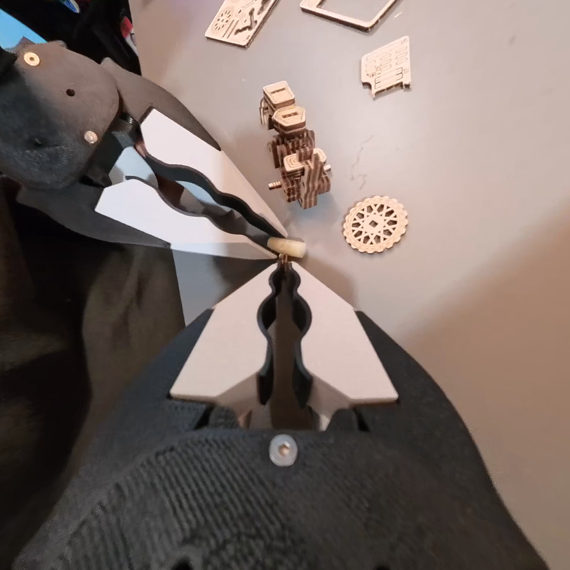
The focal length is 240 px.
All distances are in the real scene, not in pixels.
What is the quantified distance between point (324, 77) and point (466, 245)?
0.16 m

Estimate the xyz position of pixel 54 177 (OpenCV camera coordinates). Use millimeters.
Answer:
(-113, -52, 117)

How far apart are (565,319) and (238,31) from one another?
34.8cm

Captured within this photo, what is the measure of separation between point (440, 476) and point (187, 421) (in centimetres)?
5.5

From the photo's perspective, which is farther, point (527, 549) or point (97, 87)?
point (97, 87)

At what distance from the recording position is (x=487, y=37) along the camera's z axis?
0.13 metres

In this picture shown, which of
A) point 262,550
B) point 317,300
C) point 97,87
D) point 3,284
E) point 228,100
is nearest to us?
point 262,550

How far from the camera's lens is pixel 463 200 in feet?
0.39

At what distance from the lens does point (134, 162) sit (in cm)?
15.1

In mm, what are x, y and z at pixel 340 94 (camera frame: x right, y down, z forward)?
(39, -134, 168)

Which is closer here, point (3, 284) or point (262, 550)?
point (262, 550)

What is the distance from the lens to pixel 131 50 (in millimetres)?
833

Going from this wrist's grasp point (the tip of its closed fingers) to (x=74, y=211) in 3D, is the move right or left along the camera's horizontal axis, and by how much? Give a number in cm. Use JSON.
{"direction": "left", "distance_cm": 10.9}

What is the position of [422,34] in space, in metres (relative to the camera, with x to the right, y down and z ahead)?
(0.085, -0.155, 0.148)

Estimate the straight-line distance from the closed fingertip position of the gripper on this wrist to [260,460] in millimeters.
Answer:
116

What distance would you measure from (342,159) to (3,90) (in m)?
0.18

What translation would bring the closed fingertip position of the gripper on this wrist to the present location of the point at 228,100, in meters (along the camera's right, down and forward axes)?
(-0.055, -0.163, 0.078)

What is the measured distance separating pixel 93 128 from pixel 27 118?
27mm

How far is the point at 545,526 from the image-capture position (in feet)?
0.27

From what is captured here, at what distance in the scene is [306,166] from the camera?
124mm

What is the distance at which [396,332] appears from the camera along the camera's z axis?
0.390ft

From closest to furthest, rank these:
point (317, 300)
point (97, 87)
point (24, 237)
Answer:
point (317, 300), point (97, 87), point (24, 237)

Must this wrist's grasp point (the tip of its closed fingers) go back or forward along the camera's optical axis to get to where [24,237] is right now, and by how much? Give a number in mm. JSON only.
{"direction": "forward", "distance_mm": 35}

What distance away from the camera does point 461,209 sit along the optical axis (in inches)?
4.62

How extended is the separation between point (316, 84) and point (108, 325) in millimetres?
253

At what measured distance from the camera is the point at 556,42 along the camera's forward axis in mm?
113

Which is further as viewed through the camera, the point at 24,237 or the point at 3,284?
the point at 24,237
